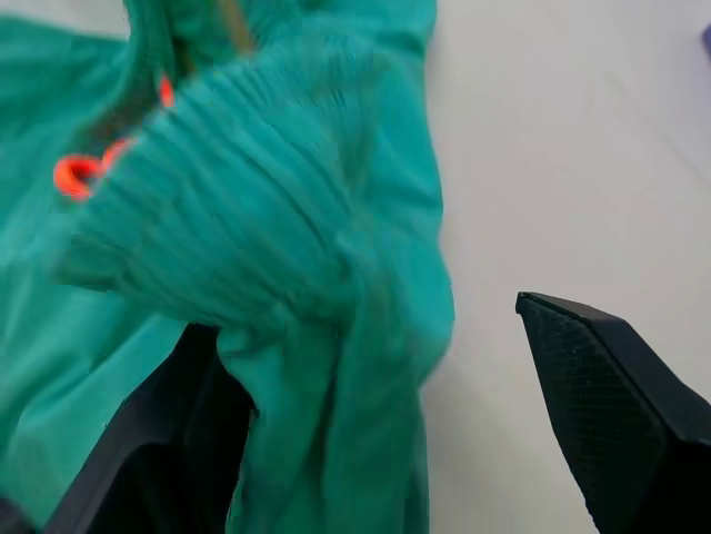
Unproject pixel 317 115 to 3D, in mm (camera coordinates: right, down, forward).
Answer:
(-6, -26, 75)

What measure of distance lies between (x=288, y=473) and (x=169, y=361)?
0.03m

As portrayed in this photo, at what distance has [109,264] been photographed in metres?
0.06

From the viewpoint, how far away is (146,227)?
60 mm

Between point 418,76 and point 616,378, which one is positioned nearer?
point 616,378

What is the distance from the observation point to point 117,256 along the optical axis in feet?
0.20

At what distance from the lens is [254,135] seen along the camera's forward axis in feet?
0.21

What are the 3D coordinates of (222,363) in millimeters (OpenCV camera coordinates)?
(-19, 14, 64)

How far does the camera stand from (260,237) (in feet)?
0.20

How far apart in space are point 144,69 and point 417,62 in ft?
0.38

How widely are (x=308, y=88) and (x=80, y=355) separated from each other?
91 millimetres

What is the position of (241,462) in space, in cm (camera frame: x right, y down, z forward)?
(-1.7, 3.0, 6.9)

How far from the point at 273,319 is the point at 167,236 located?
0.062 ft

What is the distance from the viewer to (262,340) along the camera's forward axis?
0.215 ft

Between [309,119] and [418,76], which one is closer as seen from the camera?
[309,119]

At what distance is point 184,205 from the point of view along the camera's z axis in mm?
60

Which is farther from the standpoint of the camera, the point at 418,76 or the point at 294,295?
the point at 418,76

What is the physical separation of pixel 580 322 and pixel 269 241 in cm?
5.5

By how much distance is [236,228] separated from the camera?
0.199 feet

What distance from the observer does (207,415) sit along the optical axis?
0.203 feet
